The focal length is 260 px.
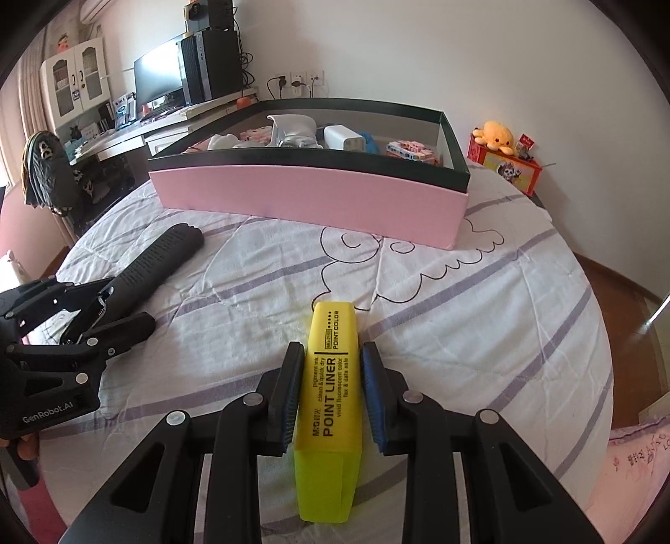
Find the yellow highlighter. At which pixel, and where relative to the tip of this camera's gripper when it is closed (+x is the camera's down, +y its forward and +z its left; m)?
[330, 384], offset (0.003, -0.030, 0.001)

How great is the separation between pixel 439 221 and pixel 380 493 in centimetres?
15.5

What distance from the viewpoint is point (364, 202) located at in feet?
0.534

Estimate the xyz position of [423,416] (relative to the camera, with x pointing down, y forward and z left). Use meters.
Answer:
(0.040, 0.069, -0.029)

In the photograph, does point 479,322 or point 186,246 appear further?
point 186,246

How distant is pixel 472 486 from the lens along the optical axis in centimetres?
4.9

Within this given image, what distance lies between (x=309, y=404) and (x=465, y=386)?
7.3 cm

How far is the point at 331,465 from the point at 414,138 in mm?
379

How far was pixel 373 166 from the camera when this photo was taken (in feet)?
0.468

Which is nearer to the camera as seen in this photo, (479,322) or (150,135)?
(479,322)

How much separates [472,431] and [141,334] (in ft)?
0.558

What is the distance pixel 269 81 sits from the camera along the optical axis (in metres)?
1.001

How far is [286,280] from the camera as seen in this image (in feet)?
0.501

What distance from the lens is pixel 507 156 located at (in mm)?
795

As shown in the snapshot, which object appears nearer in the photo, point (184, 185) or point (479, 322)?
point (479, 322)

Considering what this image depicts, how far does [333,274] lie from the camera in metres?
0.154

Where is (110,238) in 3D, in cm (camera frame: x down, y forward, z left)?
(-5.1, 19.5, 23.1)

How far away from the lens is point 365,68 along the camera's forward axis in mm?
867
